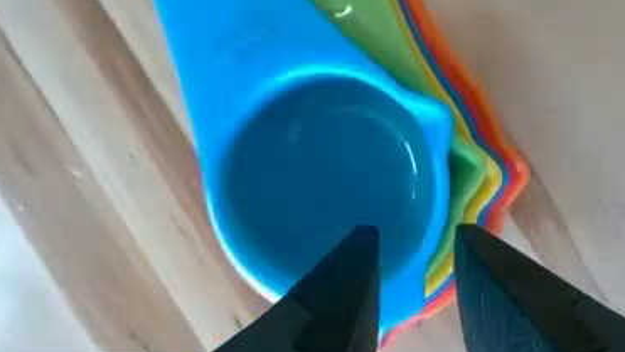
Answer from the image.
Prompt: How far is it from the spot at pixel 324,290 over to the blue cup at 319,177, in m? Just the number.
Response: 0.071

Prompt: Would you say the blue cup at 319,177 sits under 0.06 m away from the camera?
Response: no

Prompt: Please tell me whether the spot at pixel 206,125 or the spot at pixel 101,192 is farther from the camera.
Response: spot at pixel 101,192

